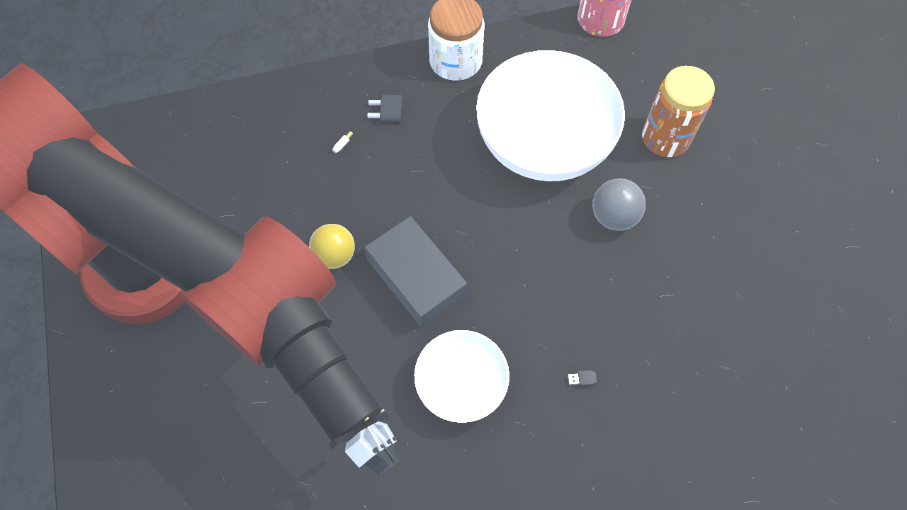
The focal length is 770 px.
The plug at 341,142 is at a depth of 41.6 inches.
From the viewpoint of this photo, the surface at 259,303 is 29.9 inches away.
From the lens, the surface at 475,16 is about 40.7 inches away.
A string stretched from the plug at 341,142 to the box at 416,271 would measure 9.2 inches.
